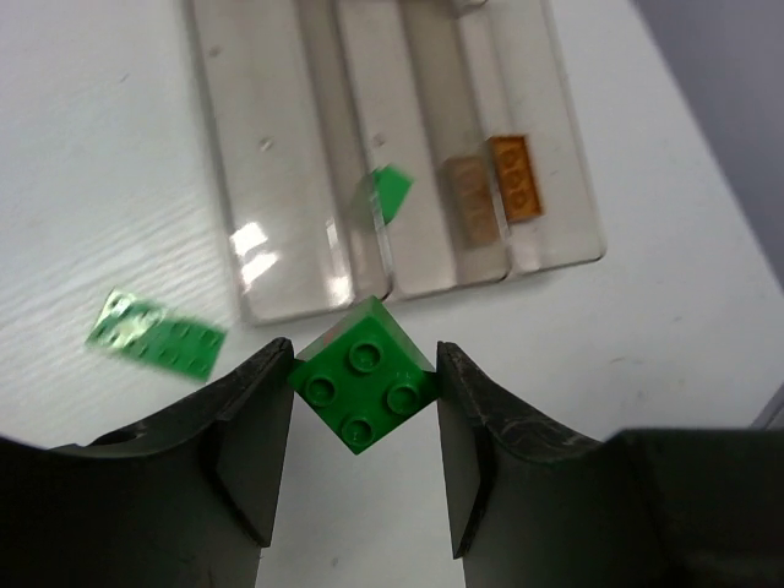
open gripper how much for the flat green lego at (158, 335) (centimeters)?
3.2
Out of the containers at (392, 147) and the dark green square lego at (364, 390), which one is the farther away?
containers
How much does the flat green lego at (158, 335) measure along its longest side (centimeters)?
6.6
Tell me the distance from the camera to the flat green lego at (158, 335). I need it in centimeters.
26.4
